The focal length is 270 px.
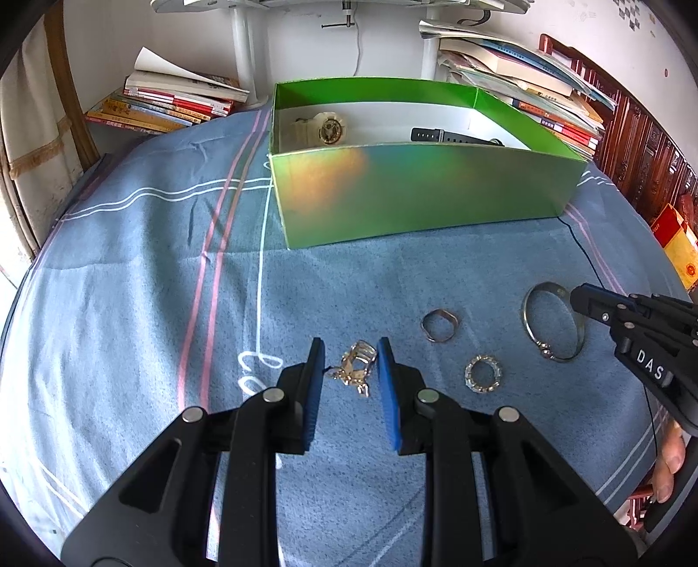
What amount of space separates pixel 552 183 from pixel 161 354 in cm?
32.4

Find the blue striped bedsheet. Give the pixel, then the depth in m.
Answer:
(131, 271), 0.169 m

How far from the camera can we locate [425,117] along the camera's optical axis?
0.306 m

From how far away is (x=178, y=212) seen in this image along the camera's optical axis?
213 millimetres

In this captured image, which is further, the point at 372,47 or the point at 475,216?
the point at 372,47

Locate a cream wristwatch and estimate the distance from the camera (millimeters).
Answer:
(321,127), 240 millimeters

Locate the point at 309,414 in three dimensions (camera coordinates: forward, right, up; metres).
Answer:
(0.075, -0.012, -0.043)

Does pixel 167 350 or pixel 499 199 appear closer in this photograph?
pixel 167 350

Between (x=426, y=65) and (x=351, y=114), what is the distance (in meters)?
0.263

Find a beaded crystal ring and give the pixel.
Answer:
(483,374)

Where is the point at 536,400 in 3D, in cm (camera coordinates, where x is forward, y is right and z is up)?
(11.7, 11.1, -7.3)

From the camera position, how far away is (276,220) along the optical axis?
203 mm

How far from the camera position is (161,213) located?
210 millimetres

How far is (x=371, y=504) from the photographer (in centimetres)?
9.0

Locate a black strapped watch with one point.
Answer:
(454, 138)

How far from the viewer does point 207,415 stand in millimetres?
65

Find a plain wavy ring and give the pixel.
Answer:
(439,325)

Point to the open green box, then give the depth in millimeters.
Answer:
(419,196), 165 millimeters

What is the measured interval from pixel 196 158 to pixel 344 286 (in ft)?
0.893

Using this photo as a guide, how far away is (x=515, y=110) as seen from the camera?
229 millimetres

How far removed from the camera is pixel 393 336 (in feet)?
0.478

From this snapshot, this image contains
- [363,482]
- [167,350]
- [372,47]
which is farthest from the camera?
[372,47]

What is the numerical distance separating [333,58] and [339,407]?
58.7 centimetres
